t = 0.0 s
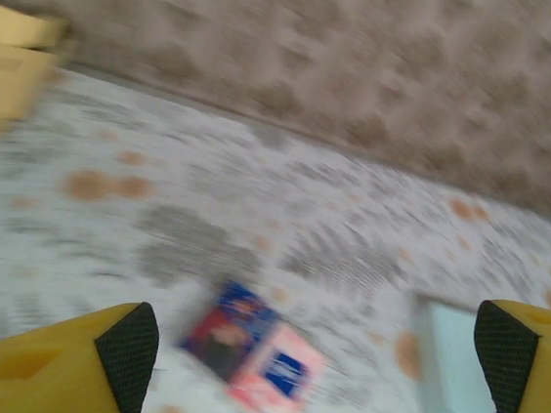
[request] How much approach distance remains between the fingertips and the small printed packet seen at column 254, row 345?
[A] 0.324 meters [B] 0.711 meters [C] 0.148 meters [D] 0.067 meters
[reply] [C]
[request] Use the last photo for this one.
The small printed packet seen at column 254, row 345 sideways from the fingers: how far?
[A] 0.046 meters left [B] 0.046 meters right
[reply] [A]
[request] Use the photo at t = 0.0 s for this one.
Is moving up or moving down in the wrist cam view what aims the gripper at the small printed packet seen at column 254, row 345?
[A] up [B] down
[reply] [B]
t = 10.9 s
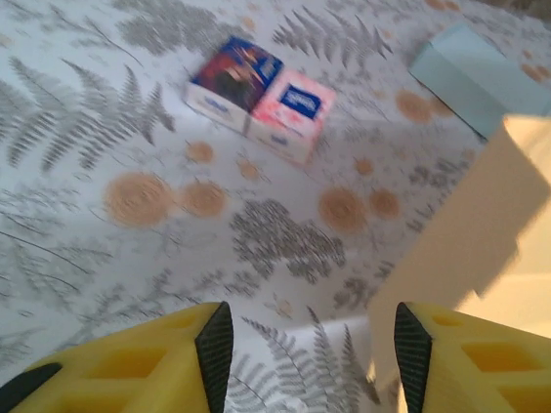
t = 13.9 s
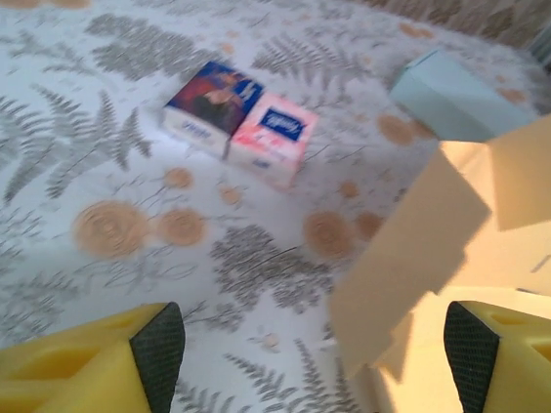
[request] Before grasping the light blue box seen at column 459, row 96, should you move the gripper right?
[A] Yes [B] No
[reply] [A]
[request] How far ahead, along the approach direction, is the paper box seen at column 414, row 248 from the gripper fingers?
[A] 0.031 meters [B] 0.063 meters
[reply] [B]
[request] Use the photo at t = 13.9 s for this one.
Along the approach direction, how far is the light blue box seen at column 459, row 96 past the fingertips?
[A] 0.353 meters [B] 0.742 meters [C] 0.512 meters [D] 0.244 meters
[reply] [A]
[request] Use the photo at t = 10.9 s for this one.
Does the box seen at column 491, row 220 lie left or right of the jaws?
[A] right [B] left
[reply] [A]
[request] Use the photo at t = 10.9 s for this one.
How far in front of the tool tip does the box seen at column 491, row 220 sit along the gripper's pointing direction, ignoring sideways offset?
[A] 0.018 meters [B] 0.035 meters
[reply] [B]
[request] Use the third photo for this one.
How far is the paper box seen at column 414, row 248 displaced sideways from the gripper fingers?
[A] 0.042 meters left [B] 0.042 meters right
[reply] [B]
